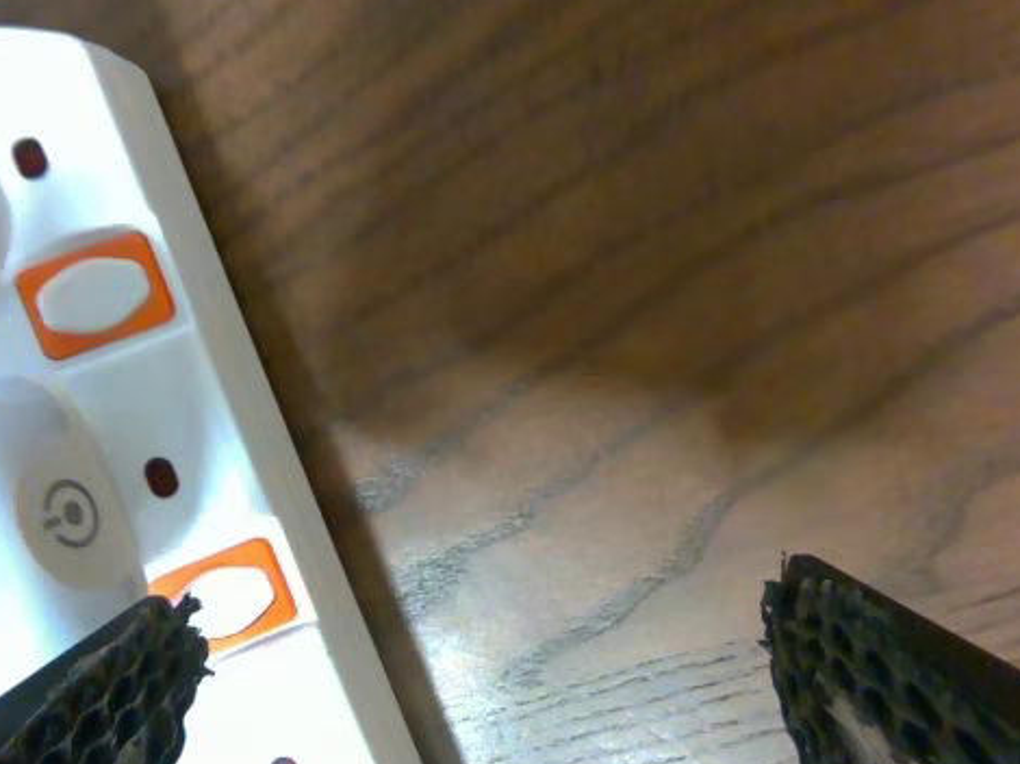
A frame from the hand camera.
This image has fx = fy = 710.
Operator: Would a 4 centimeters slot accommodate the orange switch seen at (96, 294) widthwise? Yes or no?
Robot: yes
